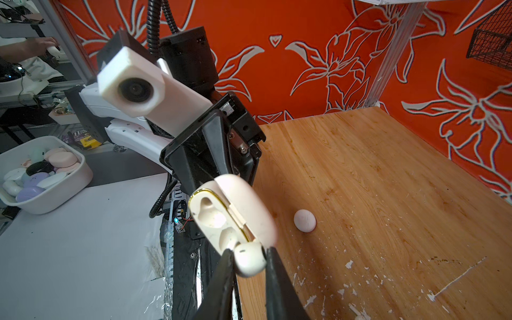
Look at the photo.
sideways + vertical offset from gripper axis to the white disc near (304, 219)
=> 0.129 m to the right and 0.221 m down
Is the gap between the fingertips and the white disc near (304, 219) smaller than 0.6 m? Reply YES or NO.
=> YES
